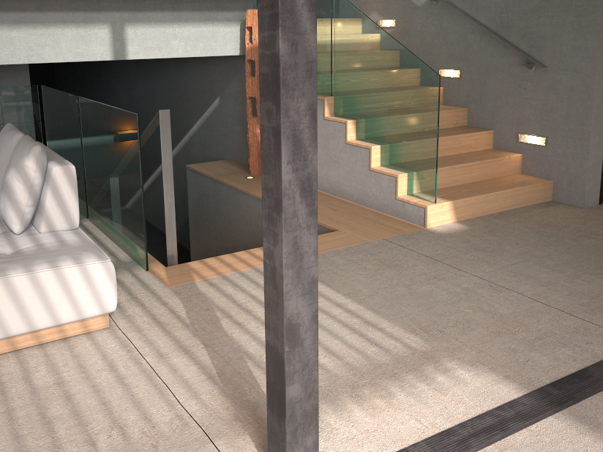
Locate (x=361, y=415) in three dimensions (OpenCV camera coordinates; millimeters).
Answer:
(229, 719, 2561)

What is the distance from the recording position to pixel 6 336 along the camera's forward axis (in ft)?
9.64

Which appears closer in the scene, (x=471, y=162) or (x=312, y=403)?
(x=312, y=403)

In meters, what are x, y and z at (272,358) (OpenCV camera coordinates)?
(-0.09, 0.41, 2.08)

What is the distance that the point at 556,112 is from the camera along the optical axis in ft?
17.5

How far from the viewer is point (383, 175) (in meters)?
5.12

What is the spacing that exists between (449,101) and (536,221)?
1.82 m

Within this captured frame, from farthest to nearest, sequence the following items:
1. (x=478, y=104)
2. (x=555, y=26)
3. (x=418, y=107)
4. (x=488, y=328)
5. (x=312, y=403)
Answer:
(x=478, y=104) → (x=555, y=26) → (x=418, y=107) → (x=488, y=328) → (x=312, y=403)

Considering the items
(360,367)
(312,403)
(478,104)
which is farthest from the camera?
(478,104)

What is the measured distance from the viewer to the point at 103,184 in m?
4.55

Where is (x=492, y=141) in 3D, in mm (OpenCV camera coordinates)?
(1736, -774, 5921)

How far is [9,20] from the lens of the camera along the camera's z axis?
204 inches

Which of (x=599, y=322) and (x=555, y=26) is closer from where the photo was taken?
(x=599, y=322)

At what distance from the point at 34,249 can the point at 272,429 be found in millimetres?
1732

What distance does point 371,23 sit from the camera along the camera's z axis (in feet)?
16.5

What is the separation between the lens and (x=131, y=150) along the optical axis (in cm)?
390

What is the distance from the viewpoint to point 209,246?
22.6 feet

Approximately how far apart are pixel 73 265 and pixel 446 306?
6.26ft

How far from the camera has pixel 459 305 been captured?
3.52 metres

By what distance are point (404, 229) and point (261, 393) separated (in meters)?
2.38

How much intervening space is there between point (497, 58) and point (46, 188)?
406 centimetres

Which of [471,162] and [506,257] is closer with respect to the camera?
[506,257]

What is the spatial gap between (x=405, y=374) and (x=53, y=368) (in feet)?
5.04
